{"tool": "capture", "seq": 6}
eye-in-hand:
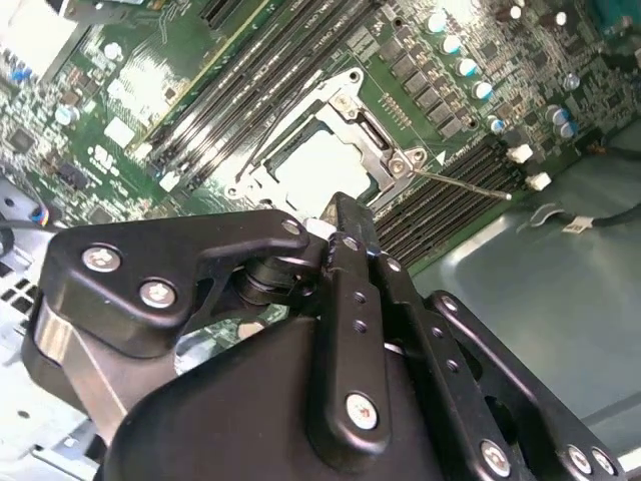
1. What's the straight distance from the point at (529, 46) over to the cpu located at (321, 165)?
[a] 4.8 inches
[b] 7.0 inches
a
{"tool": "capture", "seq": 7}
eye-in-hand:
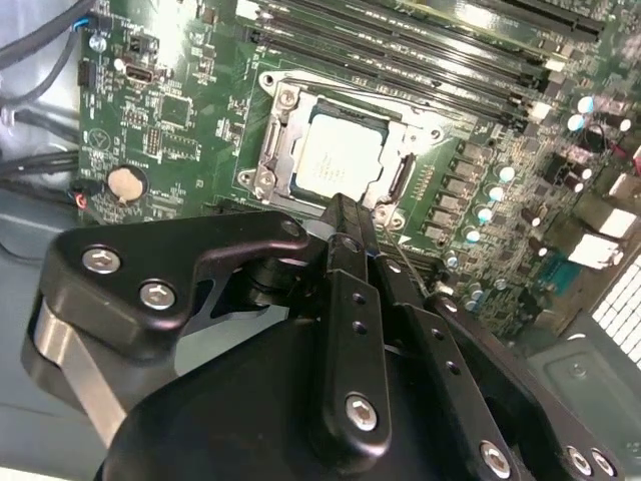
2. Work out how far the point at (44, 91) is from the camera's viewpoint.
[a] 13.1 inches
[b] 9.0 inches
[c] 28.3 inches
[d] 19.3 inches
b
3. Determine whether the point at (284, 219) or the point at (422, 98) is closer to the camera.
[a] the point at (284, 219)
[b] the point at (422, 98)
a
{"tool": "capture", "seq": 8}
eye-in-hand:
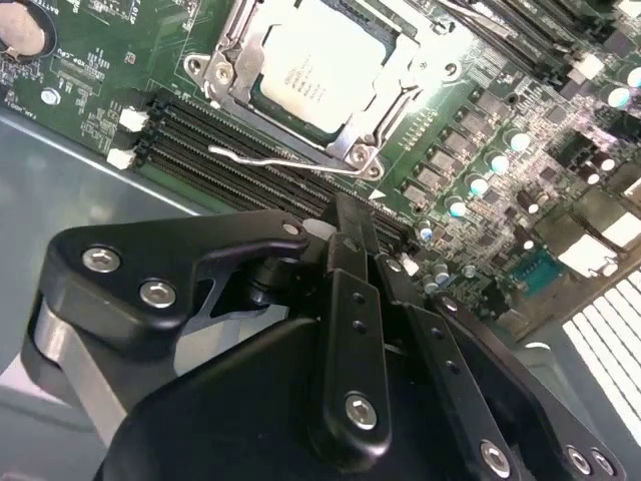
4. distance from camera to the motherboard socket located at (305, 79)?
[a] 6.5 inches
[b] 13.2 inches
a
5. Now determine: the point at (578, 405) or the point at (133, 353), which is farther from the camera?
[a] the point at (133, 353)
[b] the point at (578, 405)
b
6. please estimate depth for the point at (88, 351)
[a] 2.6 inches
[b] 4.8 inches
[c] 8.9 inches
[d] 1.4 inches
a
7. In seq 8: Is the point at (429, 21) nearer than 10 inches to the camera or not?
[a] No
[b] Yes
b
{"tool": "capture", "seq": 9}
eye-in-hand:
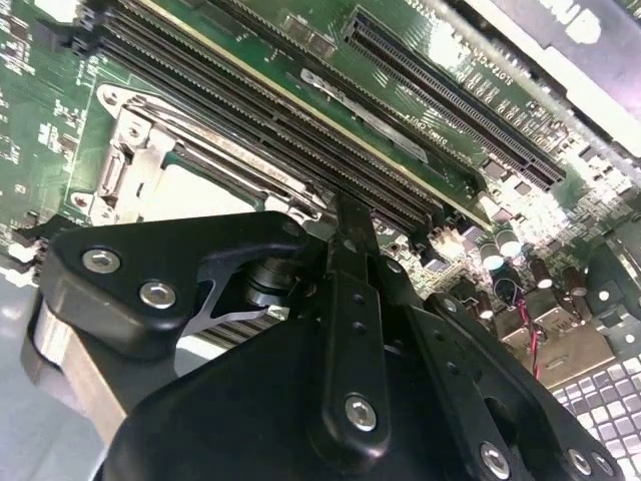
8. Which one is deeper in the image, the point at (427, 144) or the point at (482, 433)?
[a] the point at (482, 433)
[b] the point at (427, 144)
b
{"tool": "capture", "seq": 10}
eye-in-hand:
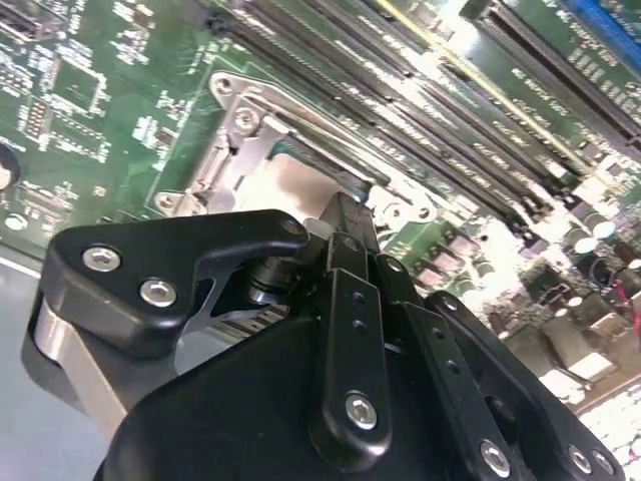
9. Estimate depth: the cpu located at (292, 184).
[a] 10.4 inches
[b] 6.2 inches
b
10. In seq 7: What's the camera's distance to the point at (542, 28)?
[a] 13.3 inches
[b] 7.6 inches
b
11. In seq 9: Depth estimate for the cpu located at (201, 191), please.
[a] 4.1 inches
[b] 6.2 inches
b
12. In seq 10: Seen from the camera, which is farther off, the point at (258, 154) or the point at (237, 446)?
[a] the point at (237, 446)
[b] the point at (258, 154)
b
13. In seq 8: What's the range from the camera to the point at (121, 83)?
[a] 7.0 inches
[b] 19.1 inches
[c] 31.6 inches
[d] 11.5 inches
a
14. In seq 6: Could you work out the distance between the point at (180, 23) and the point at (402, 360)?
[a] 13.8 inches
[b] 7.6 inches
b
